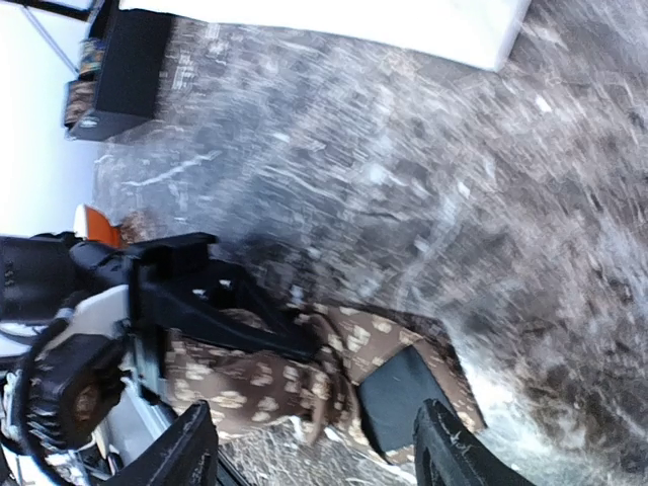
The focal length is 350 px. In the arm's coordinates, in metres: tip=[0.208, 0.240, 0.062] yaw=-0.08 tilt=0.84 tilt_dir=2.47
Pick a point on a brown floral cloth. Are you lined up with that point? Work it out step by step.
Brown floral cloth: pixel (255, 390)
Where the gripper would land if lowered straight down: (405, 368)
Offset right in the picture ~ -0.042 m
Offset up in the picture ~ -0.006 m
Picture right, in the arm's axes = (cos(yaw), sin(yaw)) = (cos(-0.08), sin(-0.08)) = (0.997, -0.080)
Picture up, in the arm's axes = (-sin(yaw), cos(yaw)) = (0.080, 0.997)
Move = offset right * picture right + offset up * picture up = -0.042 * (0.997, -0.080) + (-0.006) * (0.080, 0.997) = (-0.042, -0.003) m
Target = tip + move = (0.208, 0.240) + (-0.042, -0.003) = (0.166, 0.237) m
Distance to move = sqrt((-0.042)**2 + (-0.003)**2) = 0.042 m
Lined up (within 0.02 m)? 0.042 >= 0.02, so no
